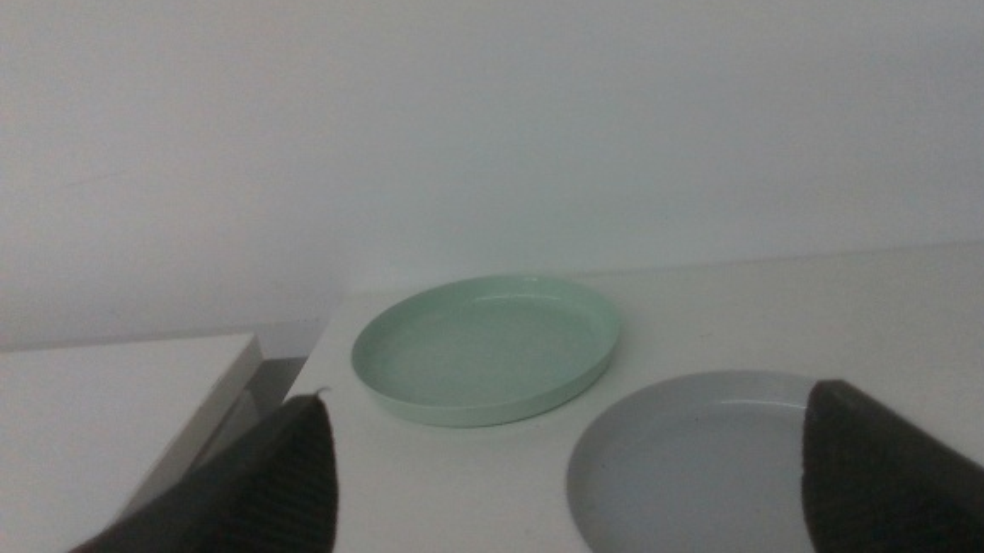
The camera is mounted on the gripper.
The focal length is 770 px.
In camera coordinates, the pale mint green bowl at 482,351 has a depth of 0.556 m.
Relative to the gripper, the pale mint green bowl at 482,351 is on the left.
